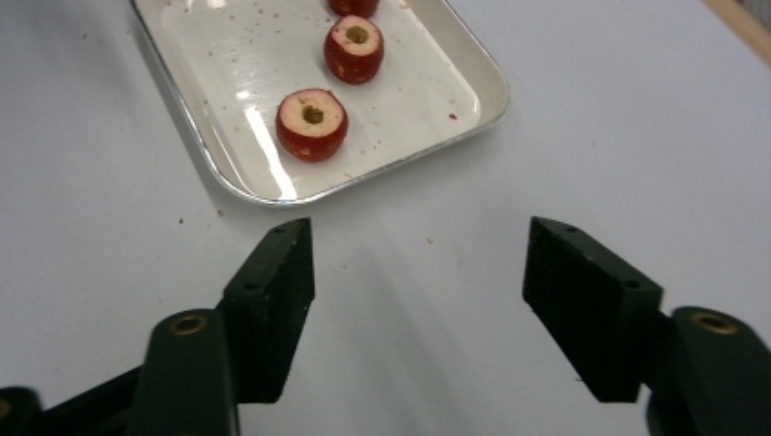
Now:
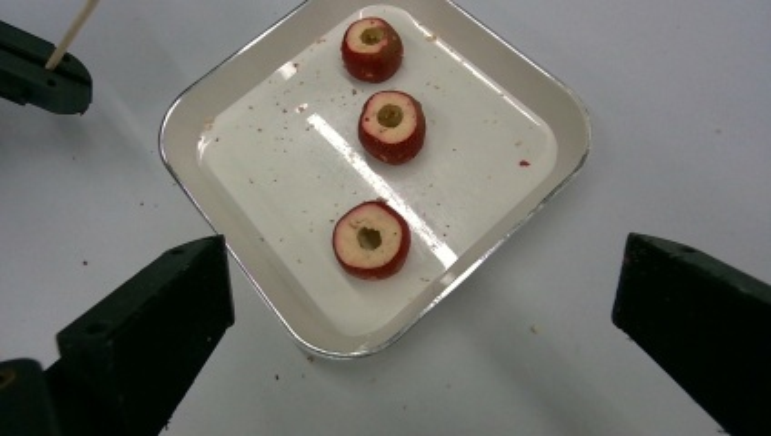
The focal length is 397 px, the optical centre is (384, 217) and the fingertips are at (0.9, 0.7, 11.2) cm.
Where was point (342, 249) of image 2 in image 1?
[286, 115]
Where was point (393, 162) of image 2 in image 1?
[347, 79]
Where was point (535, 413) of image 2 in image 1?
[413, 304]
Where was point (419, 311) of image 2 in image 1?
[339, 184]
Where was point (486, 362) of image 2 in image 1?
[383, 255]
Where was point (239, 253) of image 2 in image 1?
[184, 99]
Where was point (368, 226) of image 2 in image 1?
[314, 106]
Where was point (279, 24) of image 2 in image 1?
out of view
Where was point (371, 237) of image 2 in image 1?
[313, 118]
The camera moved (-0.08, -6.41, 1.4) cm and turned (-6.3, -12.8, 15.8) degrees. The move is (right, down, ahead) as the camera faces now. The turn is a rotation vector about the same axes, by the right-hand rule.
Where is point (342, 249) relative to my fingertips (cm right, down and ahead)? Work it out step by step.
Same point in image 1: (286, 115)
Lens distortion: small
Without the rotation = (286, 115) rotated by (6.3, 12.8, -15.8) degrees = (344, 91)
Parallax in y = 91 - 249 = -158 px
Pixels from centre = 91 - 217 = -126 px
Depth = (focal length * move down - pixels from centre * move ahead) / parallax = (397 * (-6.41) - (-126) * 1.4) / (-158) = (-2544.77 - (-176.4)) / (-158) = -2368.37 / (-158) = 15.0 cm
Right of the camera = (x - centre x) * depth / focal length = (342 - 384) * 15.0 / 397 = -1.6 cm
Down from the camera = (y - centre y) * depth / focal length = (249 - 217) * 15.0 / 397 = 1.2 cm
Offset = (right, down, depth) - fingertips = (-1.6, 1.2, 15.0) - (0.9, 0.7, 11.2) = (-2.5, 0.5, 3.8) cm
Between the fingers? no
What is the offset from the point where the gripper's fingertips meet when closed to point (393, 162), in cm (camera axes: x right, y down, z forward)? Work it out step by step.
Same point in image 1: (347, 79)
Lens distortion: small
Without the rotation = (347, 79) rotated by (6.3, 12.8, -15.8) degrees = (391, 33)
Parallax in y = 33 - 162 = -129 px
Pixels from centre = 33 - 217 = -184 px
Depth = (focal length * move down - pixels from centre * move ahead) / parallax = (397 * (-6.41) - (-184) * 1.4) / (-129) = (-2544.77 - (-257.6)) / (-129) = -2287.17 / (-129) = 17.7 cm
Right of the camera = (x - centre x) * depth / focal length = (393 - 384) * 17.7 / 397 = 0.4 cm
Down from the camera = (y - centre y) * depth / focal length = (162 - 217) * 17.7 / 397 = -2.5 cm
Offset = (right, down, depth) - fingertips = (0.4, -2.5, 17.7) - (0.9, 0.7, 11.2) = (-0.5, -3.2, 6.5) cm
Between the fingers? no
